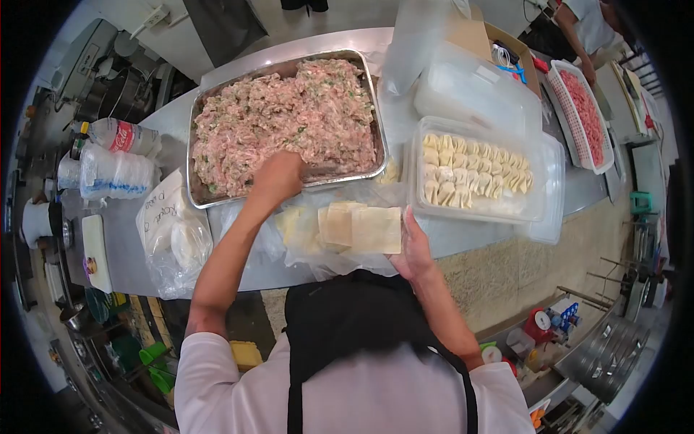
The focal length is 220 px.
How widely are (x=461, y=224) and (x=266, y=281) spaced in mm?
523

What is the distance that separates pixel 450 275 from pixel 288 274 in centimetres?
129.4

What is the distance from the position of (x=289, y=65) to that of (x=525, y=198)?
2.203 feet

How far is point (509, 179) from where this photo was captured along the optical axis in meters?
0.375

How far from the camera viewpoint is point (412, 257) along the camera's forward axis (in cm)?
34.1

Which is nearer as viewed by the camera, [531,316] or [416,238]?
[416,238]

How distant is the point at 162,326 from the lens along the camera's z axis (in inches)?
59.17

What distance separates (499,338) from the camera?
1.282m

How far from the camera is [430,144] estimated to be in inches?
14.68

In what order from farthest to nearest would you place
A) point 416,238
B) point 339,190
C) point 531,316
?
point 531,316 > point 339,190 > point 416,238

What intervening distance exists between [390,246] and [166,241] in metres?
0.569

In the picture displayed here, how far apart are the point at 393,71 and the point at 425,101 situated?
100 mm

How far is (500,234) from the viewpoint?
51.8cm

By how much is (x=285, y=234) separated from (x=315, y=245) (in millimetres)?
76

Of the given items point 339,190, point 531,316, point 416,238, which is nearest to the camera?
point 416,238

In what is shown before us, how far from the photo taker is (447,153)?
1.209 feet

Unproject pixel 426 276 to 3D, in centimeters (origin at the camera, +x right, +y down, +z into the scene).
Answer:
(12.9, 9.7, 33.5)

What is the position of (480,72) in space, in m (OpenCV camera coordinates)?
(0.324, -0.348, 0.379)

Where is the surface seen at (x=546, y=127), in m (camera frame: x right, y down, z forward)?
(0.734, -0.328, 0.513)

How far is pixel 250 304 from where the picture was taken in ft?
4.568

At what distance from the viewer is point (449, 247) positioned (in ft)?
1.744

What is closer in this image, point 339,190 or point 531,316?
point 339,190
